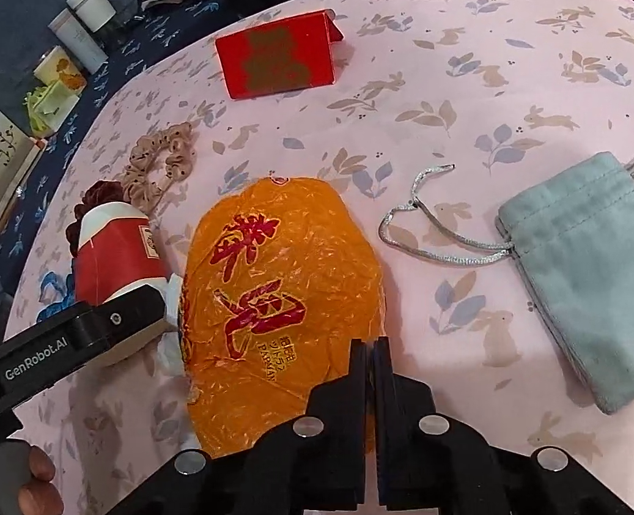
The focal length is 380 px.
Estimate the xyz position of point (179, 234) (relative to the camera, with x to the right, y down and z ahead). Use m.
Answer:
(-0.092, -0.015, 0.241)

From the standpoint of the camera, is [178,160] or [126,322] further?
[178,160]

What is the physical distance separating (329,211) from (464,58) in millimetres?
148

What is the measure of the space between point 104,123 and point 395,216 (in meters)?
0.463

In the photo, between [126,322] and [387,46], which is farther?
[387,46]

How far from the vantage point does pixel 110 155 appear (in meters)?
0.377

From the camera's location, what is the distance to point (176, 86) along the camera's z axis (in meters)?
0.364

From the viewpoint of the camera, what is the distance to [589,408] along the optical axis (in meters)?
0.105

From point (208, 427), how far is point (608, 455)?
0.152 metres

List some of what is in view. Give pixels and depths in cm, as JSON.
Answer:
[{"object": "cup", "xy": [114, 257], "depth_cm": 20.3}, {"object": "grey drawstring pouch", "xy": [612, 276], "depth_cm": 11.4}, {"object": "crumpled orange plastic bag", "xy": [270, 300], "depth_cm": 14.4}]

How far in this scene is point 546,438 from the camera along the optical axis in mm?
108

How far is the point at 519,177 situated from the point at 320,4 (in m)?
0.284

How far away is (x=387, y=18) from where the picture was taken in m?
0.261

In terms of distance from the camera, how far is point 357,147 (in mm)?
207

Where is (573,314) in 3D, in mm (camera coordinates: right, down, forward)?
(95, 22, 117)

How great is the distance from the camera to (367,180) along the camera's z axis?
0.194m

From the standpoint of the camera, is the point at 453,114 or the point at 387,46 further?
the point at 387,46

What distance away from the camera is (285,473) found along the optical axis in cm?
6.4
